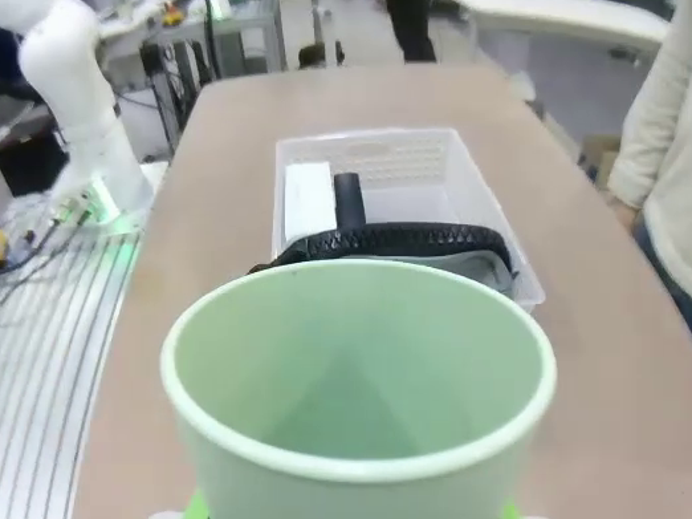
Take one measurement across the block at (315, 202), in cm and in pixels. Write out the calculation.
True span ≈ 4.9 cm
Endpoints: (284, 202), (334, 202)
Span in the image = 334 - 284 = 50 px
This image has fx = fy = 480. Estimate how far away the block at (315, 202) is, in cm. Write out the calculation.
Distance from the camera = focal length * true span / span in the image = 480 * 4.9 / 50 = 47.0 cm
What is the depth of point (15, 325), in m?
0.678
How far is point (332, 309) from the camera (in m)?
0.128
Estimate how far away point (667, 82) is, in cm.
44.0
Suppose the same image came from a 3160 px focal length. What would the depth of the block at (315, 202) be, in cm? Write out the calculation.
Distance from the camera = focal length * true span / span in the image = 3160 * 4.9 / 50 = 309.7 cm
